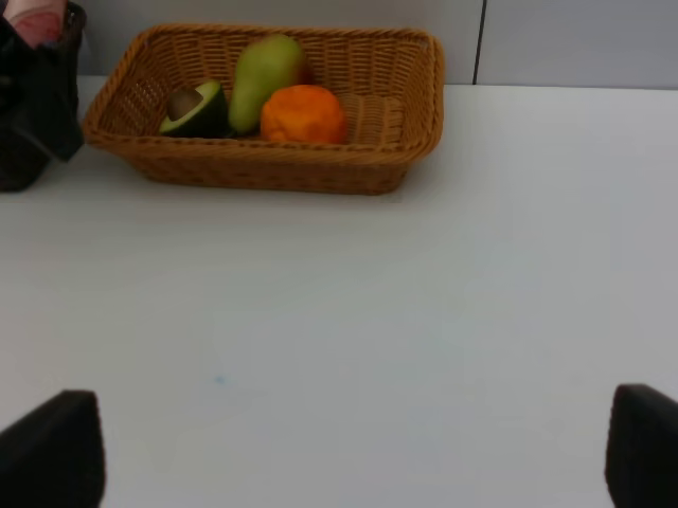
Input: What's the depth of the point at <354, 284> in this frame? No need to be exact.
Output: Roughly 49 centimeters
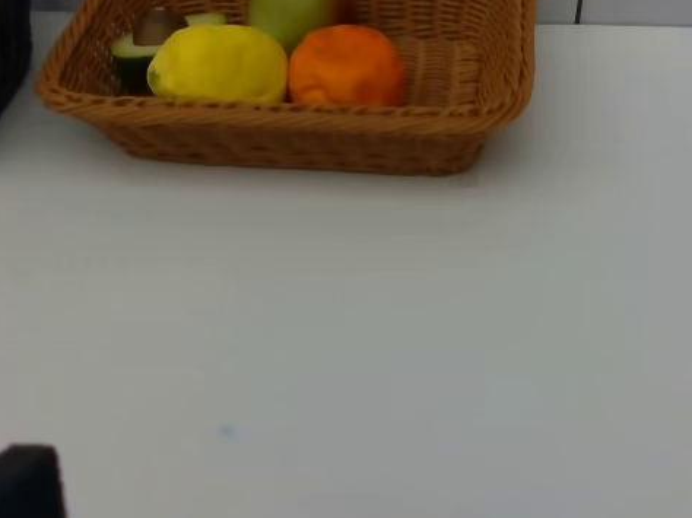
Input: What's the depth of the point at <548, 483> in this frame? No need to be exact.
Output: Roughly 41 centimeters
